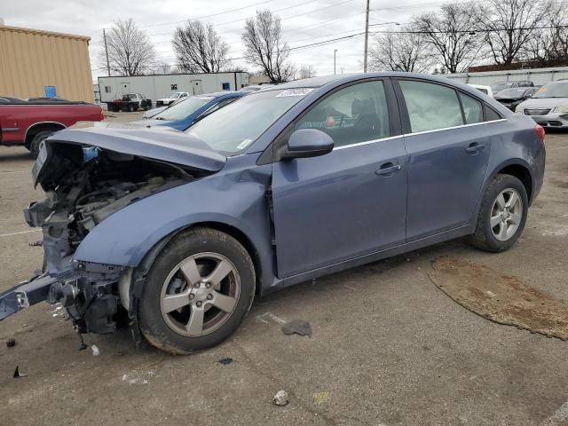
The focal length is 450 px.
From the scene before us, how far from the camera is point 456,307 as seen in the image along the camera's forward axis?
10.6 ft

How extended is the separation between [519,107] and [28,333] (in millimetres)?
15262

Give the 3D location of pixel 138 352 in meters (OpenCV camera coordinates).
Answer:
(-0.89, 0.86, 2.74)

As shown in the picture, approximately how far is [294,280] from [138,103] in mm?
43557

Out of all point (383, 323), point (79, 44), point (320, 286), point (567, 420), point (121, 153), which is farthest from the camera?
point (79, 44)

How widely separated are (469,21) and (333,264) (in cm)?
6904

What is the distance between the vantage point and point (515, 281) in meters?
3.64

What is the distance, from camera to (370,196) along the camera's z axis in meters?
3.20

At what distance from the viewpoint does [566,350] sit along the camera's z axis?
266cm

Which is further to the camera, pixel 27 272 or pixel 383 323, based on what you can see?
pixel 27 272

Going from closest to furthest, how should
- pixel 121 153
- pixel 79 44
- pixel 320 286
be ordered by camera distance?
pixel 121 153, pixel 320 286, pixel 79 44

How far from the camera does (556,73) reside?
109 feet

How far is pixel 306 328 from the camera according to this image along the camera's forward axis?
2979 mm

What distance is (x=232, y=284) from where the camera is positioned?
276cm

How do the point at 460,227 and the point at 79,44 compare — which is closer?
the point at 460,227

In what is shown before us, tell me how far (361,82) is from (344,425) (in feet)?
7.97

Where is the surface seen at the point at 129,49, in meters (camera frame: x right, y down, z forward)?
(-26.59, -28.11, 76.44)

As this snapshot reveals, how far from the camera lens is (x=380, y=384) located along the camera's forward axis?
7.84 ft

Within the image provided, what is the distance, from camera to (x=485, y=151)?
3.87 m

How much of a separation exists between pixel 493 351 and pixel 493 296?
31.5 inches

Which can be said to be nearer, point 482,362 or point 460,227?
point 482,362

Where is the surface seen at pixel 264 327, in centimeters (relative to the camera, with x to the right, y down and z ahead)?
(-13, 78, 301)

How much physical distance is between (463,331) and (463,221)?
1.27m
